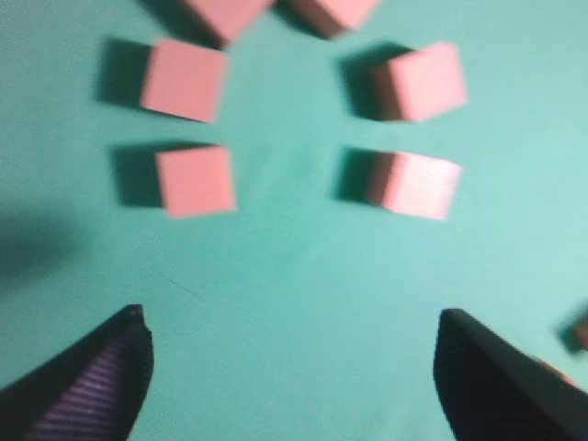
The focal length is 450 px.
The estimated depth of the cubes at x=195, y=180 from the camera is 0.217 meters.
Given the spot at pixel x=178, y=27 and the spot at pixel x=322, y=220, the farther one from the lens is the spot at pixel x=322, y=220.
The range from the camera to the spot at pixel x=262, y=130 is 0.250 meters.
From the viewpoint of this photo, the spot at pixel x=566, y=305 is 0.329 meters away.
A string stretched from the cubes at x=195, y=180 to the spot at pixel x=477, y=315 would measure 0.216 meters.
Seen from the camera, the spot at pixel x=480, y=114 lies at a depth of 0.289 meters.
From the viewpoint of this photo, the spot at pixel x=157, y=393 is 0.263 meters away.
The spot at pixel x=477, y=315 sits 0.312 meters from the camera.
